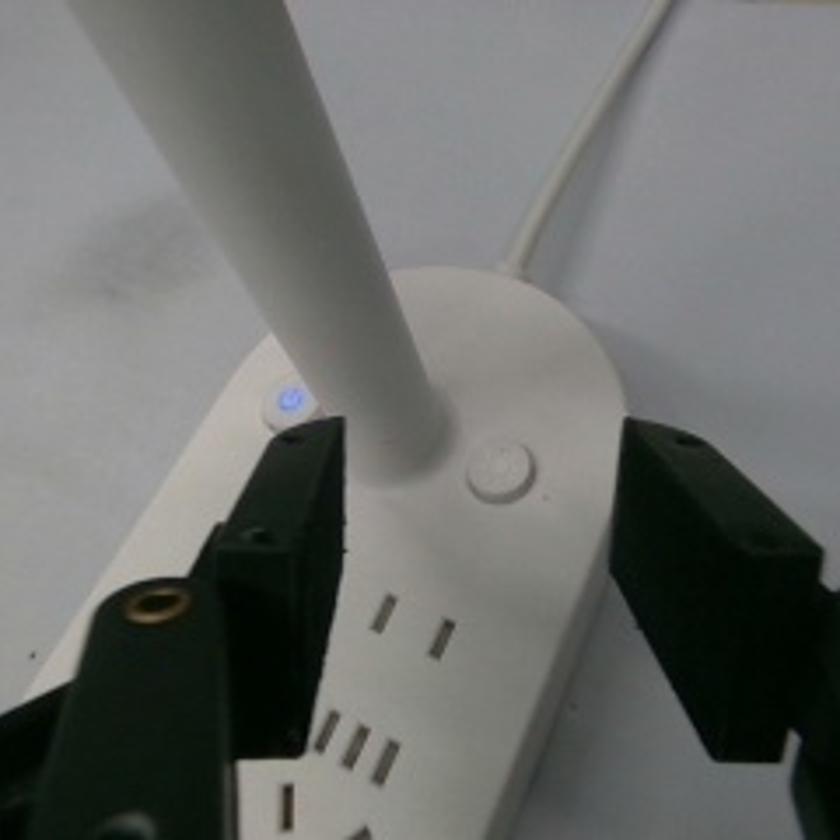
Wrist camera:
I need to know which is nearer the camera, the stem or the round button.
stem
I'd like to know the width of the round button. Use mm. Just the number.
14
